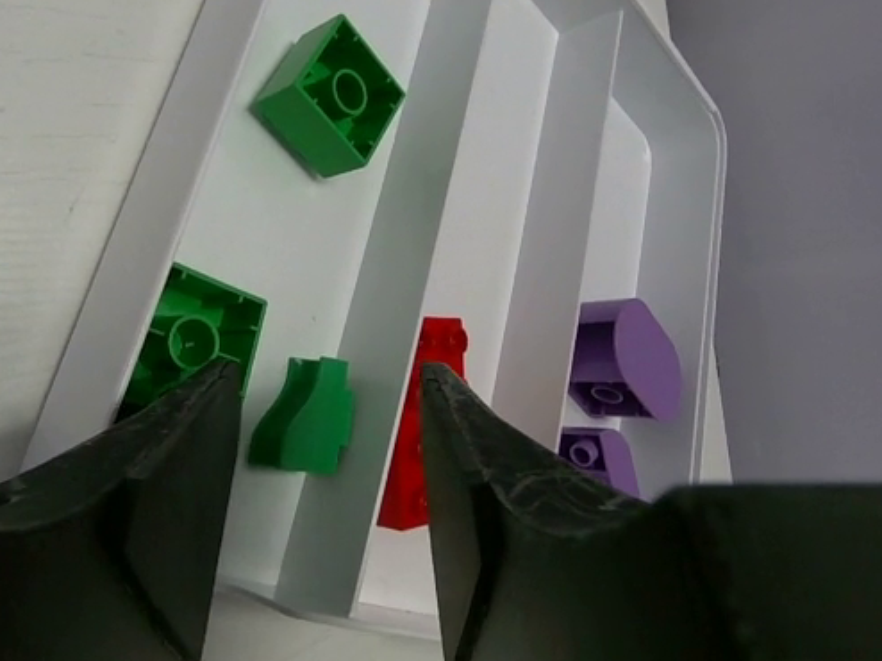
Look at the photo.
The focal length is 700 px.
the tray at [411, 220] offset left or right of the jaws:
right 23 mm
the tray at [411, 220] along-axis offset from fingertips:
77 mm
